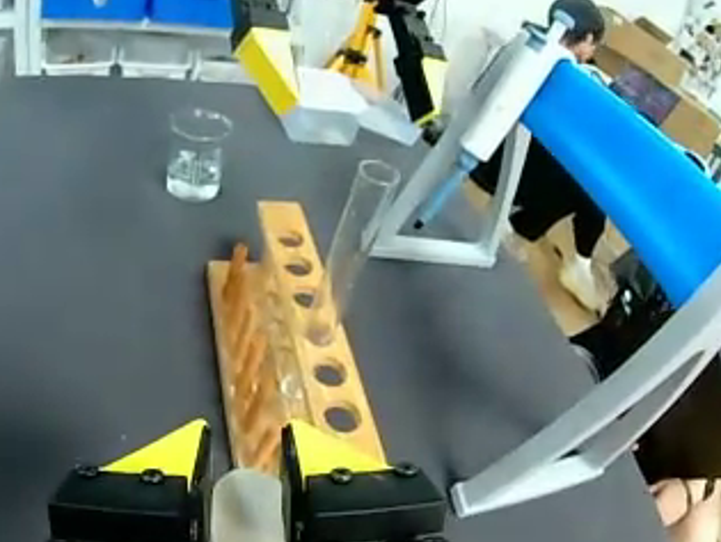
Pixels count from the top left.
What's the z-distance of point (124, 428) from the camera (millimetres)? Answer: 291
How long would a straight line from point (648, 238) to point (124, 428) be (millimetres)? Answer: 371
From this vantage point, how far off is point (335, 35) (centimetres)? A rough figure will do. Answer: 236
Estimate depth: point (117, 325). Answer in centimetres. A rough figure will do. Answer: 35
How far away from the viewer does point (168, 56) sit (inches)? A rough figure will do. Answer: 74
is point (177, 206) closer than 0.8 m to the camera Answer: yes
